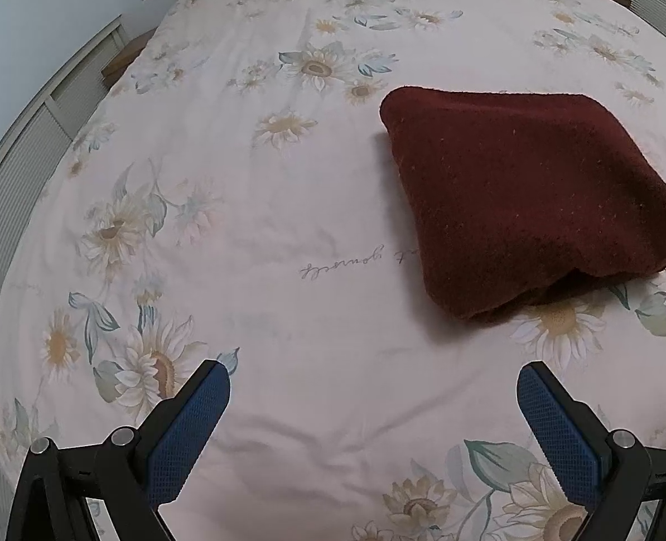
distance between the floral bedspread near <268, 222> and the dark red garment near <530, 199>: 9.5 in
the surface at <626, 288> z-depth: 8.9 in
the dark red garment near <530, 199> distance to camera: 8.4 in
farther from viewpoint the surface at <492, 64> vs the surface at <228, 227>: the surface at <492, 64>
